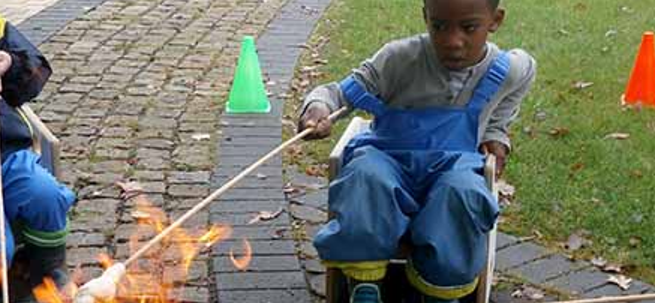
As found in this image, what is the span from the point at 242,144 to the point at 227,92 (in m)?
1.11

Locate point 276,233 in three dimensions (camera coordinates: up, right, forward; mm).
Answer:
(-382, -238, 5291)

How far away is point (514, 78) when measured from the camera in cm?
455

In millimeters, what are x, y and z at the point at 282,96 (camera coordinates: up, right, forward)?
(357, -294, 7414)

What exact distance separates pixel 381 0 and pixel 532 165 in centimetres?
428

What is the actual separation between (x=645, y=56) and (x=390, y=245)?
11.7 ft

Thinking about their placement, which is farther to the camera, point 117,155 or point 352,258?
point 117,155

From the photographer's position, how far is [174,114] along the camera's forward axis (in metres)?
7.03

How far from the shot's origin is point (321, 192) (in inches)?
228

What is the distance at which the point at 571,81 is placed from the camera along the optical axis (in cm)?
776

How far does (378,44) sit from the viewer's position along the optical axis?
857 cm

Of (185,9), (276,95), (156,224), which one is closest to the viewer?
(156,224)

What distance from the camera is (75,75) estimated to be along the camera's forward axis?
7797mm

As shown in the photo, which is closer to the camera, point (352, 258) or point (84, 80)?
point (352, 258)

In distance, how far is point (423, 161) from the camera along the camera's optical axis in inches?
176

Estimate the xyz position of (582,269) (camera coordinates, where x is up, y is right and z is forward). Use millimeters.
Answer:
(-516, 1117, 4960)

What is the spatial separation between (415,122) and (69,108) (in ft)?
10.6

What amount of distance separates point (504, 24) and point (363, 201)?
5422 mm

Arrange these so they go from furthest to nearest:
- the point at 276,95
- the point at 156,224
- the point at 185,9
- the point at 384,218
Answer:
1. the point at 185,9
2. the point at 276,95
3. the point at 156,224
4. the point at 384,218

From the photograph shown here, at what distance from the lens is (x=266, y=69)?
8.09 metres

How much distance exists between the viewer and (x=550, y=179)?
19.5 ft

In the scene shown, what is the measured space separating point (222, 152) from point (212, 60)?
6.82 feet

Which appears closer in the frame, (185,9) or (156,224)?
(156,224)
